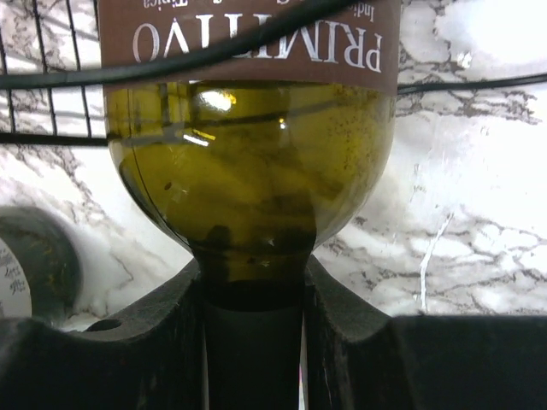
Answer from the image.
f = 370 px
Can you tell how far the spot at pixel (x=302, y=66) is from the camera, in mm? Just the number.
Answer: 81
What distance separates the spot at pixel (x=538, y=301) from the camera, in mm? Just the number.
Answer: 151
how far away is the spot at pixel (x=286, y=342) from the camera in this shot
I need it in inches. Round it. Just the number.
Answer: 4
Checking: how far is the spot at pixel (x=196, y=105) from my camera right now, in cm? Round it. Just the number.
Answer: 8
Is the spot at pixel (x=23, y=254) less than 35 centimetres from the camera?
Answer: yes
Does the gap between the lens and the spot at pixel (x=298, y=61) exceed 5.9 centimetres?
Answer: yes
